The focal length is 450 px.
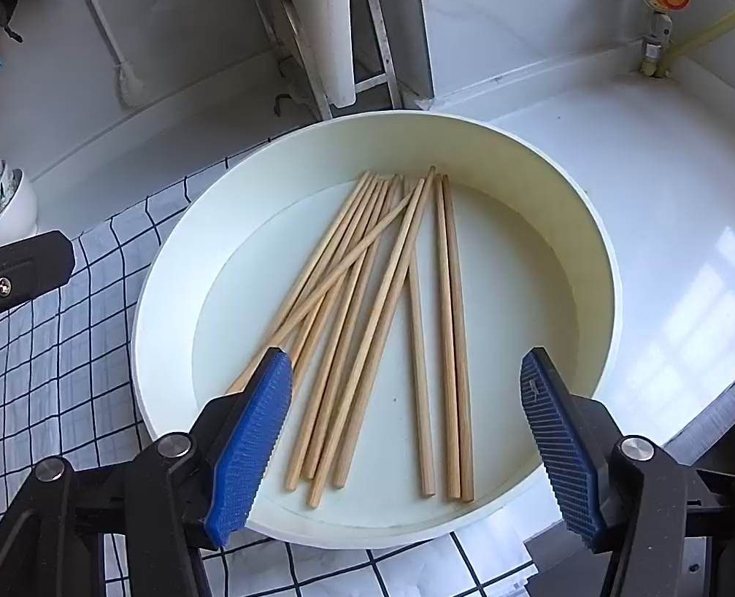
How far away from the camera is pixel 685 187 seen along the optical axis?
317mm

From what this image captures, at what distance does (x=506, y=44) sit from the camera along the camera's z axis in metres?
0.354

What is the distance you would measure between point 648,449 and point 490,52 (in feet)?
1.272

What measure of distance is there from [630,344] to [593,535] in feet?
0.799

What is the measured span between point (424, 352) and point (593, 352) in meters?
0.099

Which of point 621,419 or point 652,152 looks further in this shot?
point 652,152

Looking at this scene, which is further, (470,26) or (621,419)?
(470,26)

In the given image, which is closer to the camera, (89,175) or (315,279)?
(315,279)

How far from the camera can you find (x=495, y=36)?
34.3 cm

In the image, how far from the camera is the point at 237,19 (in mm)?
468

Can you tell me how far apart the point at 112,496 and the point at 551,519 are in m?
0.232

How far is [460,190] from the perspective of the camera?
12.96 inches

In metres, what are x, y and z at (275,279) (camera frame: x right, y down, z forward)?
(-0.067, -0.013, 0.322)

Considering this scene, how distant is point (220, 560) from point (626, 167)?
0.446 m

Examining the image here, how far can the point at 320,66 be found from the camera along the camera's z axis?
0.326 meters

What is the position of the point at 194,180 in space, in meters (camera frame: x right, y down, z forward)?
(-0.172, -0.111, 0.407)

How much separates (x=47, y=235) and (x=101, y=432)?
25.8cm

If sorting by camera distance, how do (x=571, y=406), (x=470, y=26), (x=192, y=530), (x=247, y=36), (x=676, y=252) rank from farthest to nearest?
(x=247, y=36) → (x=470, y=26) → (x=676, y=252) → (x=571, y=406) → (x=192, y=530)

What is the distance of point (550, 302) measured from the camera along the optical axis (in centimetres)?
26.8

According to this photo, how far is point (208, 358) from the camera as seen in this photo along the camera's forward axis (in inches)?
11.76

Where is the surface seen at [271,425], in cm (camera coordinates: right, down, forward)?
(-2.4, 3.1, 10.6)

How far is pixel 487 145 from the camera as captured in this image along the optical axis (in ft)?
0.959

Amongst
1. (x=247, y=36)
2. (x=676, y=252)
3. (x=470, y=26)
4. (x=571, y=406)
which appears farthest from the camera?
(x=247, y=36)
